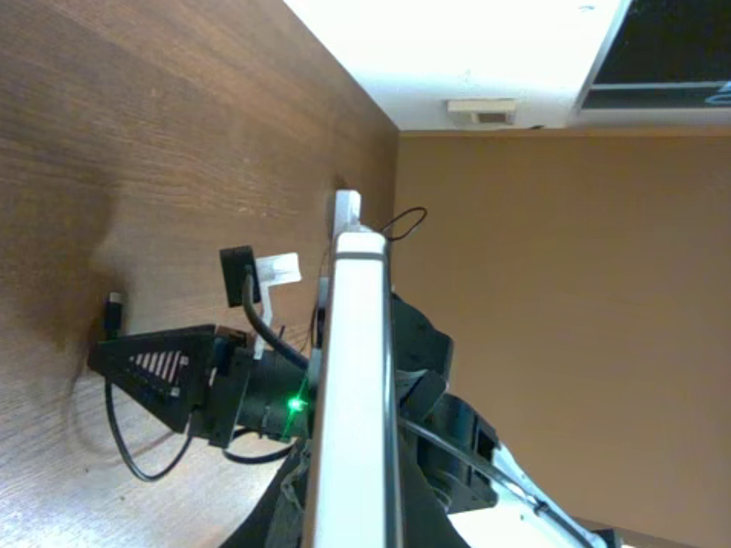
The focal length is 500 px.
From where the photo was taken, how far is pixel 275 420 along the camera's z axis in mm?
336

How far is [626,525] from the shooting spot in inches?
40.74

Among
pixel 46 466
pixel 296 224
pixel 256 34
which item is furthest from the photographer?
pixel 296 224

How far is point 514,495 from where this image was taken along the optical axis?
37.6 cm

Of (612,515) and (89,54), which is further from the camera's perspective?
(612,515)

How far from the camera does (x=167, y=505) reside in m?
0.443

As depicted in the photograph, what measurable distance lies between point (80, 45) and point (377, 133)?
0.722 metres

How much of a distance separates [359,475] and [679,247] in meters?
1.150

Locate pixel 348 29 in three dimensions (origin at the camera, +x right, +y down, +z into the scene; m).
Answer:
(-0.022, -0.315, 0.638)

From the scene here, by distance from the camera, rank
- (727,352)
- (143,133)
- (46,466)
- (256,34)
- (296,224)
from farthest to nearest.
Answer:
1. (727,352)
2. (296,224)
3. (256,34)
4. (143,133)
5. (46,466)

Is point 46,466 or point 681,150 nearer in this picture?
point 46,466

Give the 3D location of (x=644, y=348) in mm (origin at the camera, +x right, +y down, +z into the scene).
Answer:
(578, 154, 1030)

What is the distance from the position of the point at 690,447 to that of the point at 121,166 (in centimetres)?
114.1

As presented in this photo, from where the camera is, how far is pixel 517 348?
1.101 meters

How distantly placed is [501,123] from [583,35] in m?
0.399

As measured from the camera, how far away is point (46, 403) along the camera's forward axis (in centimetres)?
31.3

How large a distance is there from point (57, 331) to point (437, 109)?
2.702ft

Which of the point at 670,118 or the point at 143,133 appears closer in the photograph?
the point at 143,133

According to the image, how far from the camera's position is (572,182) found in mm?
1071

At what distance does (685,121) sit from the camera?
1015 mm

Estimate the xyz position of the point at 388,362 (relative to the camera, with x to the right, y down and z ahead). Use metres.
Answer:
(0.004, 0.015, 0.083)

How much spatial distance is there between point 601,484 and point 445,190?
72.0 cm

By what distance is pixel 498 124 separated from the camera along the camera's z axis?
3.405 ft
